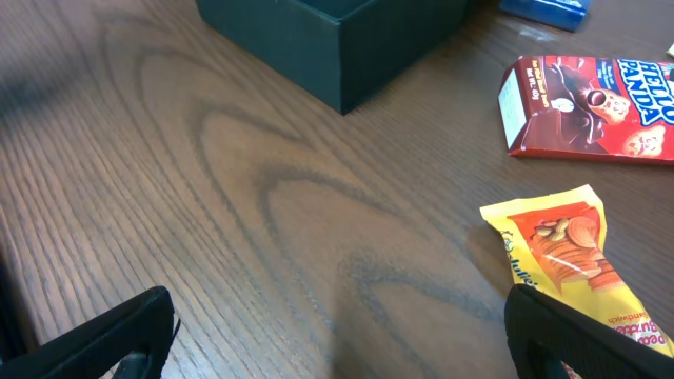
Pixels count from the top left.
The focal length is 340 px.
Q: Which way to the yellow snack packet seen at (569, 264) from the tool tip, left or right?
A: Right
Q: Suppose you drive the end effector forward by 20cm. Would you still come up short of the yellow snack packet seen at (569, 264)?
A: No
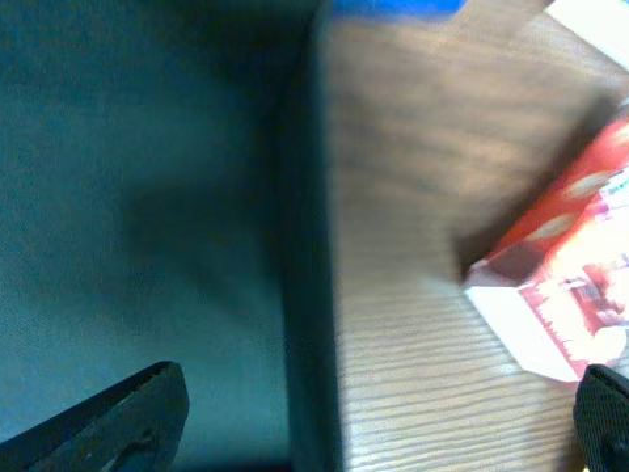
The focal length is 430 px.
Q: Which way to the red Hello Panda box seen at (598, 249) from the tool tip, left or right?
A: Right
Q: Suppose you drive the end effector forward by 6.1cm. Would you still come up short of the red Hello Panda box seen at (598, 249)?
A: Yes
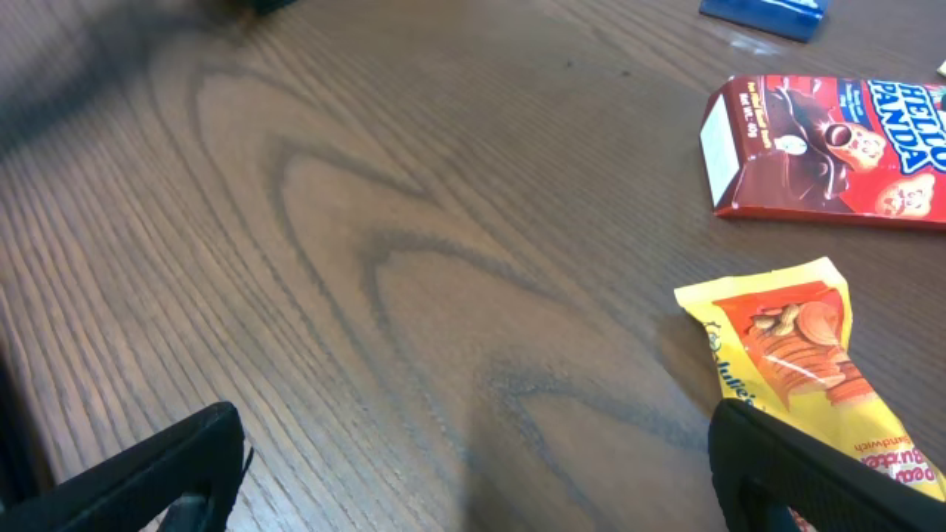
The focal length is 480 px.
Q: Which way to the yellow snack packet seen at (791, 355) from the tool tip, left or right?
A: Right
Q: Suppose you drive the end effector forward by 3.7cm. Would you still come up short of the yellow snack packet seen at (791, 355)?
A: Yes
